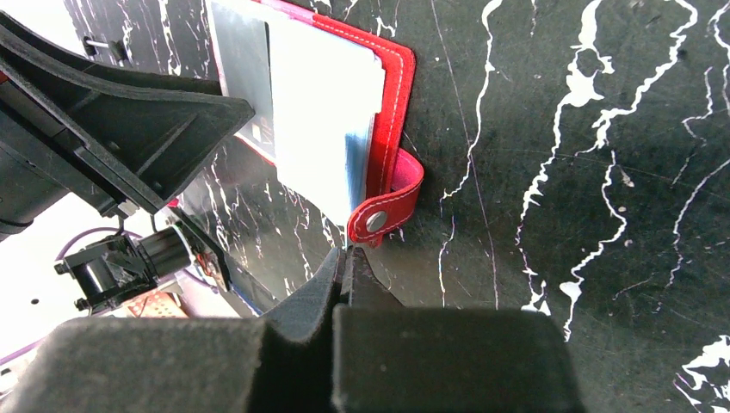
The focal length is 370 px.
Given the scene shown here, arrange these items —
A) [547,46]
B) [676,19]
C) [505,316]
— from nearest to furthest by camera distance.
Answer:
[505,316], [676,19], [547,46]

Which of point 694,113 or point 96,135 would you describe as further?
point 96,135

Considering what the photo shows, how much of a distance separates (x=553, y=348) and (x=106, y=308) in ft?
1.77

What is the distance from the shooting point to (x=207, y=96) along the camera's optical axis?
210 millimetres

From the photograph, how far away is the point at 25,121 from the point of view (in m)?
0.17

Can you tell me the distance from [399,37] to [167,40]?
0.834 ft

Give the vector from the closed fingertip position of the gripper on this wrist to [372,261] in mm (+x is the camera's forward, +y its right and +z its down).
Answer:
(67, 12, 12)

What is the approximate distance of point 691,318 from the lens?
4.22 inches

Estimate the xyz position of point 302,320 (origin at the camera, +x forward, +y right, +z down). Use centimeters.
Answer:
(7.5, -1.3, 2.2)

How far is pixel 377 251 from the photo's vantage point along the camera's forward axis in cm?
21.0

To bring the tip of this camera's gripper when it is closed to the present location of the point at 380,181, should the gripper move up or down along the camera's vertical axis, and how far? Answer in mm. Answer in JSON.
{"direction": "up", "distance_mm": 31}

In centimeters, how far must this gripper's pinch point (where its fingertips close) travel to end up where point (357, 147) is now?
5.0

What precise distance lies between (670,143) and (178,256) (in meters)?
0.53

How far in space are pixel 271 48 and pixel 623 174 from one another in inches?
6.45

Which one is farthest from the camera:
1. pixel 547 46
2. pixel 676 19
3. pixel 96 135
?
pixel 96 135

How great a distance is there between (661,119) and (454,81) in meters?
0.06

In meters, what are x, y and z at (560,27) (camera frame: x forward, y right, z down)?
(0.102, 0.054, -0.051)

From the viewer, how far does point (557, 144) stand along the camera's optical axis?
0.12m

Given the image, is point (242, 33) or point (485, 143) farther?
point (242, 33)

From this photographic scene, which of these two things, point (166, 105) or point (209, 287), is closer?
point (166, 105)

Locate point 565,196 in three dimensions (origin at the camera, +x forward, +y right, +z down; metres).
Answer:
(0.120, 0.064, -0.004)

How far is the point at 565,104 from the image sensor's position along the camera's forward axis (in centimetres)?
10.9

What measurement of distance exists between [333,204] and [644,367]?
14.7 centimetres

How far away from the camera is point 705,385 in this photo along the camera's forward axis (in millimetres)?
112

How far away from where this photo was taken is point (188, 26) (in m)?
0.27

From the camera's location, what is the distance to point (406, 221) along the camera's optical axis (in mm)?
180

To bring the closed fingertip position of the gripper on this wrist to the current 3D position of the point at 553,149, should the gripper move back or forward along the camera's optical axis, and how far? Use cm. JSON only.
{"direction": "back", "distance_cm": 3.3}
